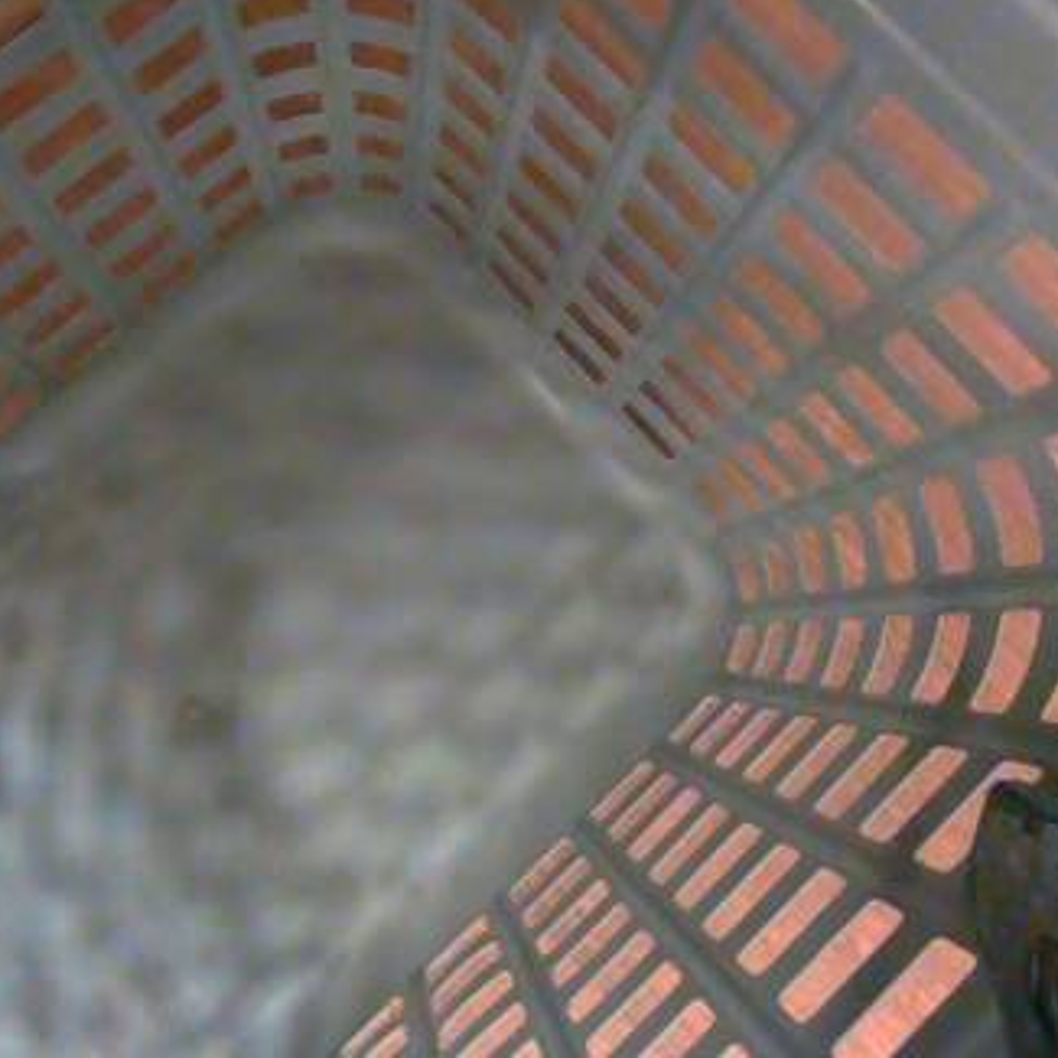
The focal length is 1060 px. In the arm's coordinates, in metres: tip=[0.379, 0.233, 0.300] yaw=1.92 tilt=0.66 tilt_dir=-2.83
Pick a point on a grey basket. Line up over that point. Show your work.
Grey basket: pixel (395, 473)
Where the gripper would land: (432, 732)
Error right in the picture ~ -0.015 m
Error up in the picture ~ 0.093 m
Picture right, in the arm's axes = (cos(yaw), sin(yaw)) = (cos(1.92), sin(1.92)) = (-0.342, 0.940)
Picture up, in the arm's axes = (-sin(yaw), cos(yaw)) = (-0.940, -0.342)
Move = error right * picture right + error up * picture up = -0.015 * (-0.342, 0.940) + 0.093 * (-0.940, -0.342) = (-0.082, -0.046) m
Goal = tip + move = (0.379, 0.233) + (-0.082, -0.046) = (0.297, 0.187) m
Distance to move = sqrt((-0.082)**2 + (-0.046)**2) = 0.094 m
Lined up before moving (within 0.02 m)? 0.094 >= 0.02, so no
